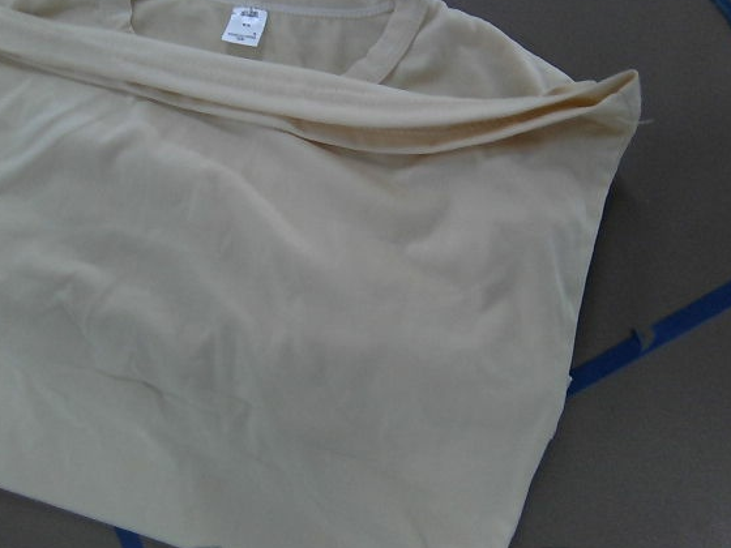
Jaw opening for the small white neck label at (248, 20)? Roughly is fine.
Answer: 2 cm
